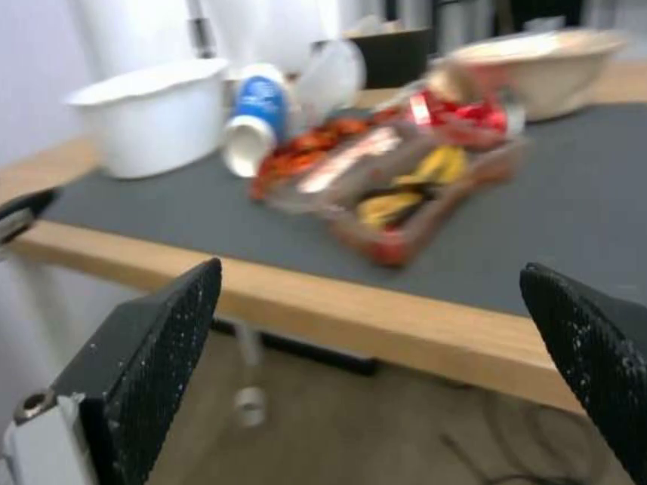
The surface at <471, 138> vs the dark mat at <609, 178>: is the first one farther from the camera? Yes.
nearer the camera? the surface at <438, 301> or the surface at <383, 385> The surface at <438, 301>.
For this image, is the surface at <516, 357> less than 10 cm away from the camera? No.
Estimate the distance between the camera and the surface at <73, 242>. Roughly 40.5 cm.
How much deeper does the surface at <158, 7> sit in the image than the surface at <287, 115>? Roughly 55.0 cm.
